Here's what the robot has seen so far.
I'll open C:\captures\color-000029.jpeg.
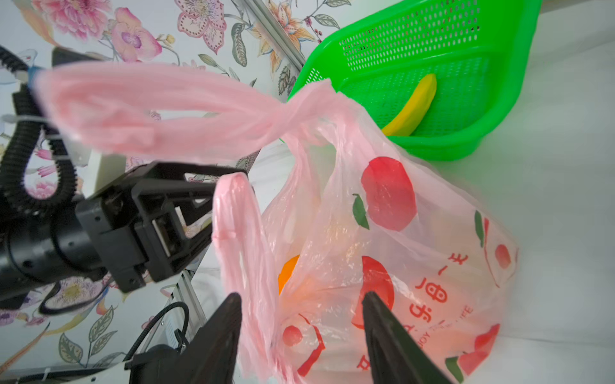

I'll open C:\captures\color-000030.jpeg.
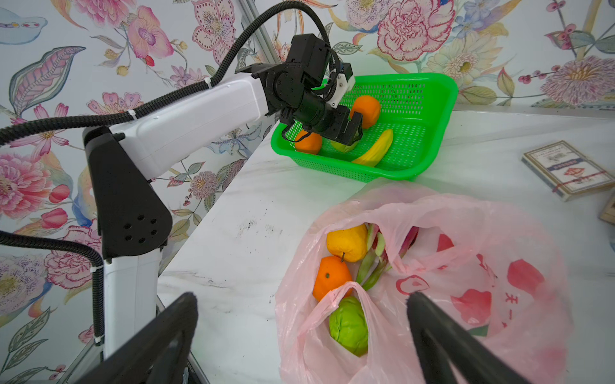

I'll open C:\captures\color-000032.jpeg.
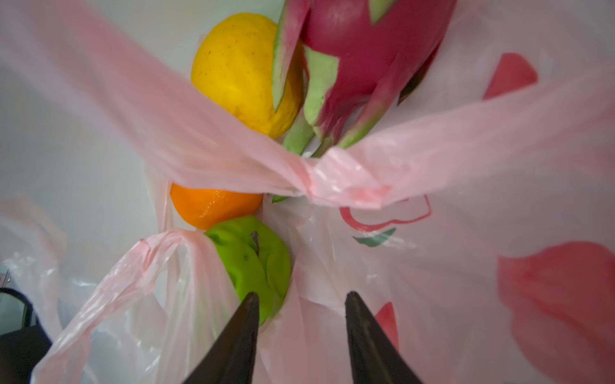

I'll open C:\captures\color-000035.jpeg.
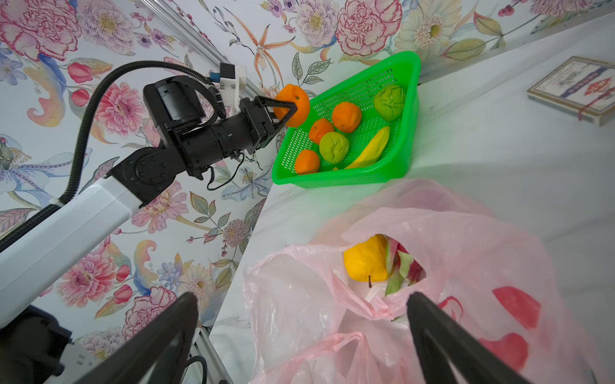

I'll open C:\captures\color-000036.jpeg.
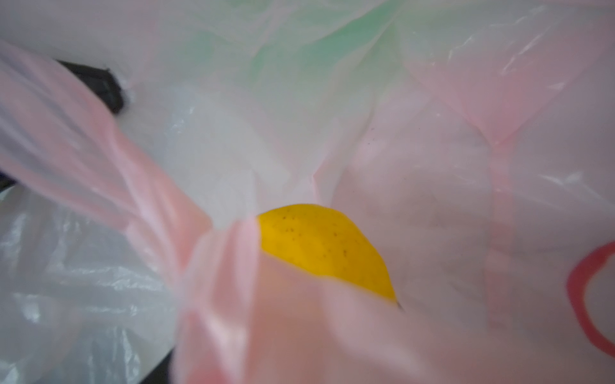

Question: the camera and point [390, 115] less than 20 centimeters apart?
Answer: Yep

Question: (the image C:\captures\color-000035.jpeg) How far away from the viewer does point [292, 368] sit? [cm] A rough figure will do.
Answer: ~27 centimeters

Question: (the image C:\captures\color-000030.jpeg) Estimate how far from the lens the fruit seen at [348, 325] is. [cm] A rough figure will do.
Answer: ~30 centimeters

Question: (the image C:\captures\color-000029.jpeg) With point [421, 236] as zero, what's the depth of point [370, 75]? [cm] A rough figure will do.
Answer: ~30 centimeters

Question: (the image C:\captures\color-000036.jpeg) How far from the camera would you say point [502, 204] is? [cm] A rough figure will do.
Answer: ~13 centimeters

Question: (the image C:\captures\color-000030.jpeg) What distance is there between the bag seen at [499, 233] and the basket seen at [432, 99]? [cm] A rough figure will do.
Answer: ~32 centimeters

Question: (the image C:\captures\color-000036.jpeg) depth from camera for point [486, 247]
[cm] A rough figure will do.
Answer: ~12 centimeters

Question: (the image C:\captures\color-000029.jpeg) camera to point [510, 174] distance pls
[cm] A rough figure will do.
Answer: ~26 centimeters

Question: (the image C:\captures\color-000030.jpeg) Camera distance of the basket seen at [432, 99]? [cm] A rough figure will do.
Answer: ~46 centimeters

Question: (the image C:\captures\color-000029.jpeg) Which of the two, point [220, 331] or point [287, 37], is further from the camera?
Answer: Point [287, 37]

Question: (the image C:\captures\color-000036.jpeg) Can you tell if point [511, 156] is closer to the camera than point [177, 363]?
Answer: Nope

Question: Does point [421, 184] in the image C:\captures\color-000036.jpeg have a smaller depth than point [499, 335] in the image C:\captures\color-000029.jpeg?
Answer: Yep

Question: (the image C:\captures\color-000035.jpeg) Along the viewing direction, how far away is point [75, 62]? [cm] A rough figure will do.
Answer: ~53 centimeters

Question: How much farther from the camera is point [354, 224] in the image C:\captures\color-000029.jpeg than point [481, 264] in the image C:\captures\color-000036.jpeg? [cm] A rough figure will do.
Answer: 6 centimeters

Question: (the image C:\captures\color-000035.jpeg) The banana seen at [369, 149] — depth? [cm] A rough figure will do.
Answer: ~45 centimeters

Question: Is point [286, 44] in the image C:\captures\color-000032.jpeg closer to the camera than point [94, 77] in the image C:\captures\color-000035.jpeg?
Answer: Yep

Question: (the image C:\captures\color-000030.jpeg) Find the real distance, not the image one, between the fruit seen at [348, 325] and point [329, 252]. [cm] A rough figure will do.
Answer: ~12 centimeters

